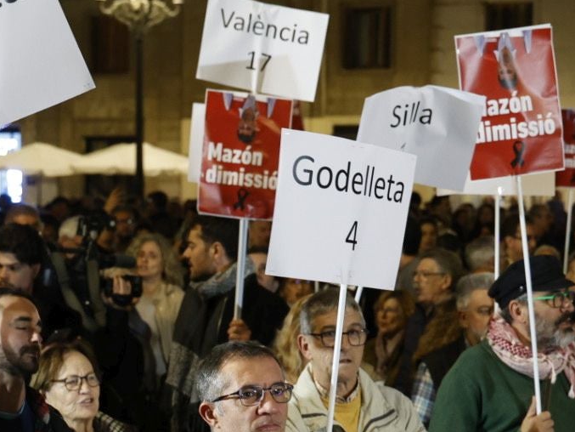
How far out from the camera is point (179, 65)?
39.2m

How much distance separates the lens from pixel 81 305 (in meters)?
9.44

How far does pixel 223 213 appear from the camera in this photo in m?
8.62

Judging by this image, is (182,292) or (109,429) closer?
(109,429)

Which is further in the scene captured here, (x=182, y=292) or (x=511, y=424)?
(x=182, y=292)

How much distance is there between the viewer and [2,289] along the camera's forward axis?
223 inches

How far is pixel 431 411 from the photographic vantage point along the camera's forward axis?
7.22m

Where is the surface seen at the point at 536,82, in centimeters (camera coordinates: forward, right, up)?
(732, 107, 57)

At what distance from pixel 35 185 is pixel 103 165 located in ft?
34.8

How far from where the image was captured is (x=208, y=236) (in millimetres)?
9579

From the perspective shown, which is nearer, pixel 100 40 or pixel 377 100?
pixel 377 100

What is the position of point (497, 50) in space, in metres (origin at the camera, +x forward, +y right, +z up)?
(7.40, 0.91, 0.72)

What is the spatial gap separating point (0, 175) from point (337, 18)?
28.4ft

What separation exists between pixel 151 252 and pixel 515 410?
3.96 m

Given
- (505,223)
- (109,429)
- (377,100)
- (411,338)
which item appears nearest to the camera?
(109,429)

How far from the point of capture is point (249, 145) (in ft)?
28.8

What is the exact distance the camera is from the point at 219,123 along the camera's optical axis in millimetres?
8718

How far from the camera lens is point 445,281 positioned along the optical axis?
28.9 ft

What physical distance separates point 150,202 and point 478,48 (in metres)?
14.3

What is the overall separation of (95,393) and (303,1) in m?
32.9

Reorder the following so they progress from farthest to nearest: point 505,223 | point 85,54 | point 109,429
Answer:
1. point 85,54
2. point 505,223
3. point 109,429

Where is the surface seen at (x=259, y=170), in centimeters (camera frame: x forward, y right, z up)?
(878, -14, 23)

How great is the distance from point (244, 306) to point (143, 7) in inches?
626
